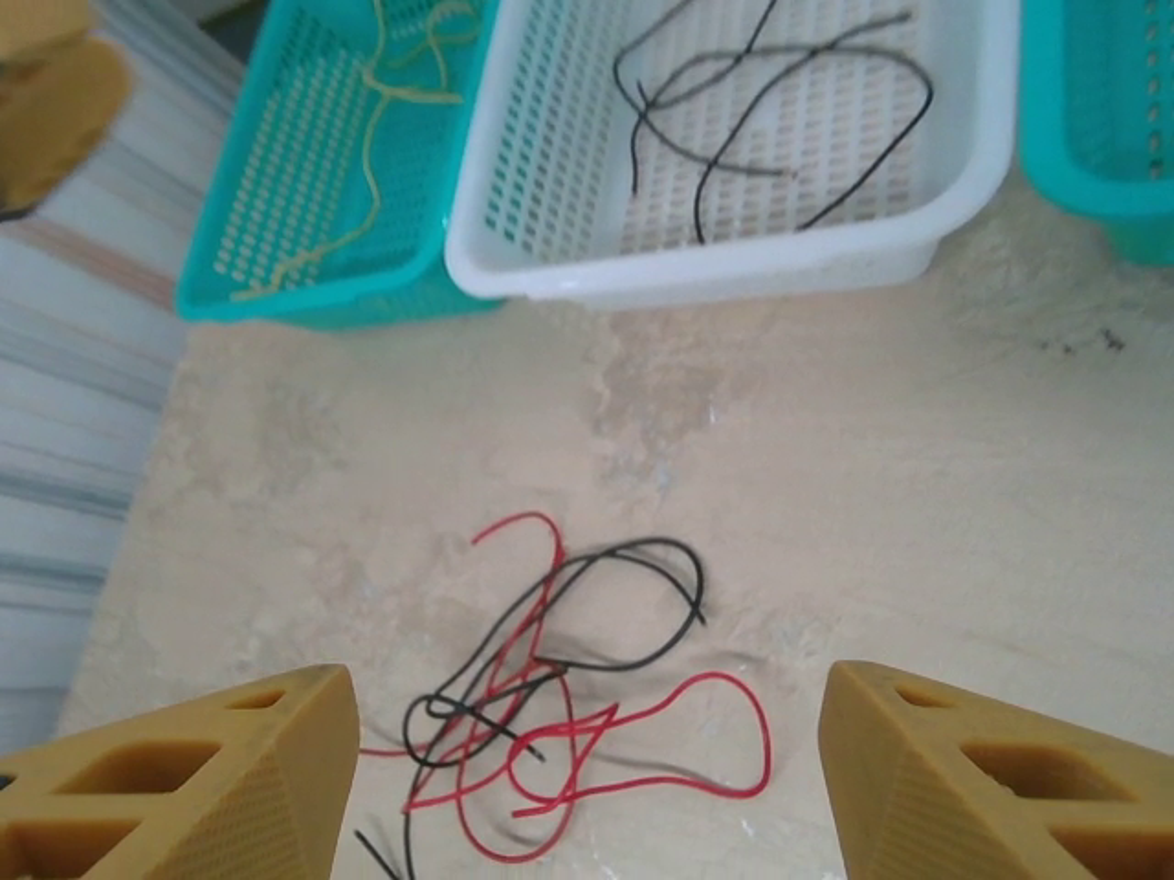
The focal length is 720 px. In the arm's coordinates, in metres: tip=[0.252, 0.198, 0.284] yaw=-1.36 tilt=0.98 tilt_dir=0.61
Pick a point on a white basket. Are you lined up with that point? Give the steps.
White basket: at (547, 224)
Spot straight below the gripper: (903, 728)
Error right in the picture ≈ -0.147 m
Error up in the picture ≈ 0.279 m
Picture right, in the arm's axes = (cos(yaw), sin(yaw)) = (cos(-1.36), sin(-1.36)) = (0.209, -0.978)
Picture up, in the arm's axes = (-sin(yaw), cos(yaw)) = (0.978, 0.209)
Move = error right × picture right + error up × picture up = -0.147 × (0.209, -0.978) + 0.279 × (0.978, 0.209) = (0.242, 0.202) m
New position = tip + move = (0.252, 0.198) + (0.242, 0.202) = (0.494, 0.400) m
Distance to move = √(0.242² + 0.202²) = 0.315 m
Lined up (within 0.02 m)? 0.315 ≥ 0.02, so no
